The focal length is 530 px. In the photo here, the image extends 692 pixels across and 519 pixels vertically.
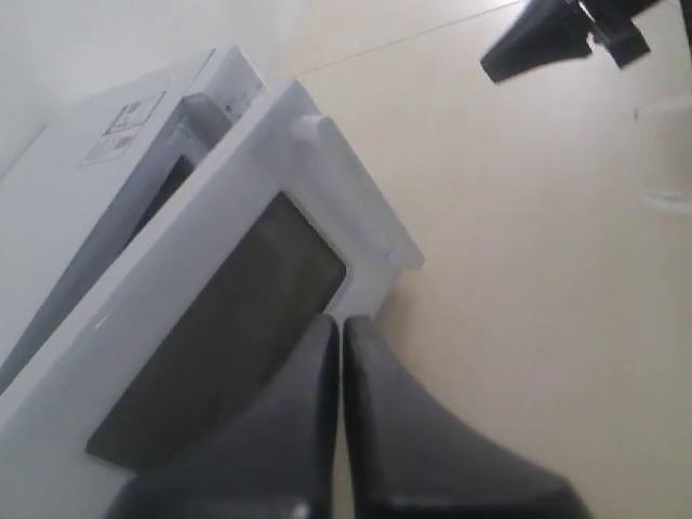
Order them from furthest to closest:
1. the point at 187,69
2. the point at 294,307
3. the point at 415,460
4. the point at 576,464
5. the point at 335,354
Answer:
the point at 187,69 > the point at 294,307 > the point at 576,464 > the point at 335,354 > the point at 415,460

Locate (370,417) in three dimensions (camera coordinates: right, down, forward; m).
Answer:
(0.004, 0.025, 0.073)

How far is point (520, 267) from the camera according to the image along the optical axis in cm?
50.8

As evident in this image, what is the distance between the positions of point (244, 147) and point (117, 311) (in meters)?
0.15

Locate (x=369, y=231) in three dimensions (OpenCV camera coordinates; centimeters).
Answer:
(2.5, -0.4, 52.4)

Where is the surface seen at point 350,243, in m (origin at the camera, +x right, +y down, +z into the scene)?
(0.007, 0.008, 0.525)

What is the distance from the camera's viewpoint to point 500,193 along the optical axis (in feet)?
1.91

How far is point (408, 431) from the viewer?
0.07m

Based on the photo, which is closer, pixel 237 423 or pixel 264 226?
pixel 237 423

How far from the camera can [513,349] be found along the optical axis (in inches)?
18.05

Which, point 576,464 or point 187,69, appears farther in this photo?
point 187,69

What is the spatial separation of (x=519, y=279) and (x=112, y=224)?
0.36 m

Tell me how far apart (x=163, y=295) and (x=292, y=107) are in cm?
17.9

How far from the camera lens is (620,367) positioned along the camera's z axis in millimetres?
404

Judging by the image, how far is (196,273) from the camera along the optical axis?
1.272 ft

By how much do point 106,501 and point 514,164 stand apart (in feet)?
1.62

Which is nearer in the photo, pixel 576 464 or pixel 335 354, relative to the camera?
pixel 335 354

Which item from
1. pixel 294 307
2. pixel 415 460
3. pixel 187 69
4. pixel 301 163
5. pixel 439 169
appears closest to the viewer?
pixel 415 460

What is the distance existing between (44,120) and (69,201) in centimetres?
28.8

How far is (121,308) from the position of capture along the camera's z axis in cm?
35.5

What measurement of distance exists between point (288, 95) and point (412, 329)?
0.25 m

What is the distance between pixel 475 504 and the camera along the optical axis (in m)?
0.05

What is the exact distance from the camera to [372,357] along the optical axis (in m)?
0.09
